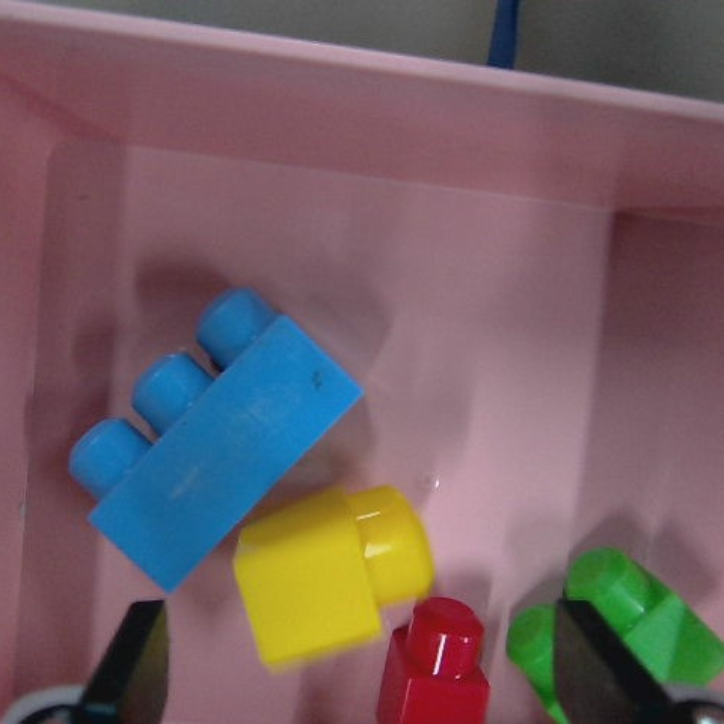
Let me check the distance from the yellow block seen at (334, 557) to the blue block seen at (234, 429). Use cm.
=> 5.4
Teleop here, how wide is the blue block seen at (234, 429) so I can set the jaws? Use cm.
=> 5.8
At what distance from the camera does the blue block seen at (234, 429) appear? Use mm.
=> 232
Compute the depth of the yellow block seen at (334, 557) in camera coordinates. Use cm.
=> 23.4
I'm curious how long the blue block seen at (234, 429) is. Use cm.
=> 9.3
